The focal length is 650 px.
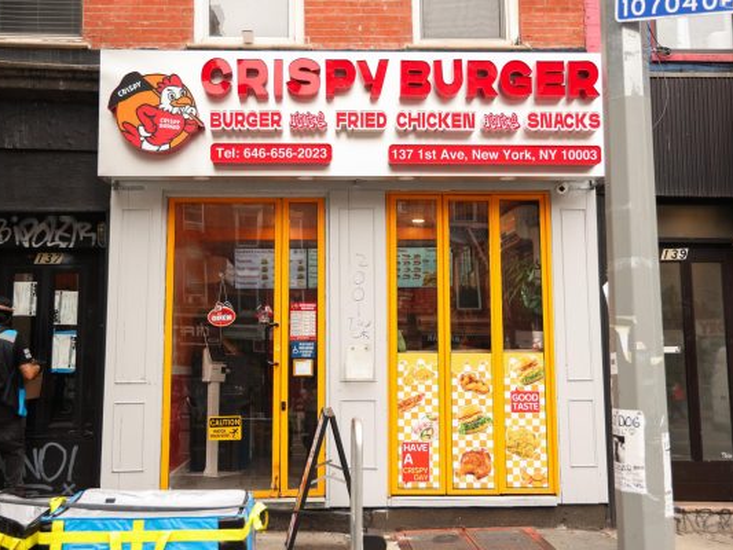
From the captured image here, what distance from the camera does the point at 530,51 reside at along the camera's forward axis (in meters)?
6.57

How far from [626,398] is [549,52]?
4096 mm

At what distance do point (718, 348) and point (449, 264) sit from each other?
293 cm

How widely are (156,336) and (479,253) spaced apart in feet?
10.7

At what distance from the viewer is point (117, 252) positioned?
6269 mm

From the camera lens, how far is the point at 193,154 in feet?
19.7

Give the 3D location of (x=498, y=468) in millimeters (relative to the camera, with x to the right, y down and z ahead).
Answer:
(1258, 1841, 6195)

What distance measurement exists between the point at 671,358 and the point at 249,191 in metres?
4.61

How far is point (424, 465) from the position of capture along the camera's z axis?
243 inches

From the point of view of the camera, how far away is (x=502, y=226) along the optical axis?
21.5 ft

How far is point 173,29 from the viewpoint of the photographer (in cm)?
656

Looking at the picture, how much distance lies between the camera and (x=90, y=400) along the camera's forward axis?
21.3ft

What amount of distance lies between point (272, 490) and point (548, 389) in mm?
2805

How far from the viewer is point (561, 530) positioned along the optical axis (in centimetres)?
608

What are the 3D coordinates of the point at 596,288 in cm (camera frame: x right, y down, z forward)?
(224, 13, 633)

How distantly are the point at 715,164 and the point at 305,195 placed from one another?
13.5 feet

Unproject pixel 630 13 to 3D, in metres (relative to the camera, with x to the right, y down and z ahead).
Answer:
(1.42, -1.41, 3.50)

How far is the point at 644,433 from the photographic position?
330 centimetres
